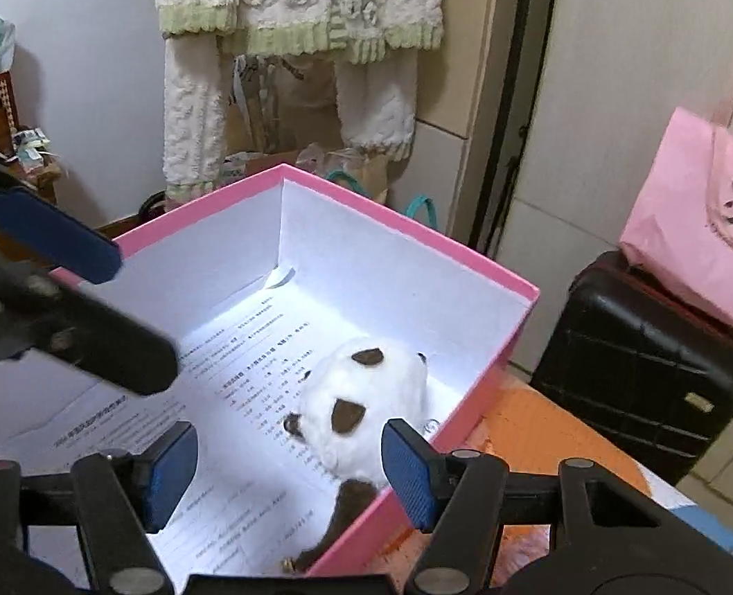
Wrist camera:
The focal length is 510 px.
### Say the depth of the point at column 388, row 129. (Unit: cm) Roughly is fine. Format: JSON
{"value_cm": 116}

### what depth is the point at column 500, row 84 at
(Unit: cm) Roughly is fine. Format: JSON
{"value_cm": 108}

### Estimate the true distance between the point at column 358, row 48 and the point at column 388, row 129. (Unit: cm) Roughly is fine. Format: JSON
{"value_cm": 27}

